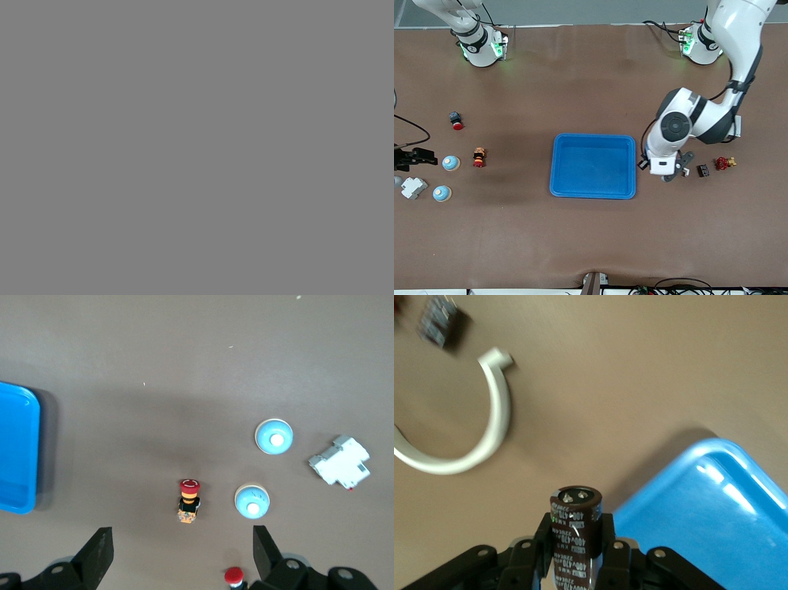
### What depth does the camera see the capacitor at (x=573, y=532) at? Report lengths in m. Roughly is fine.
0.13 m

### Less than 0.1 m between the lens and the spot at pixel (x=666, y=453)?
Nope

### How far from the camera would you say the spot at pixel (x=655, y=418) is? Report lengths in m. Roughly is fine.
0.27 m

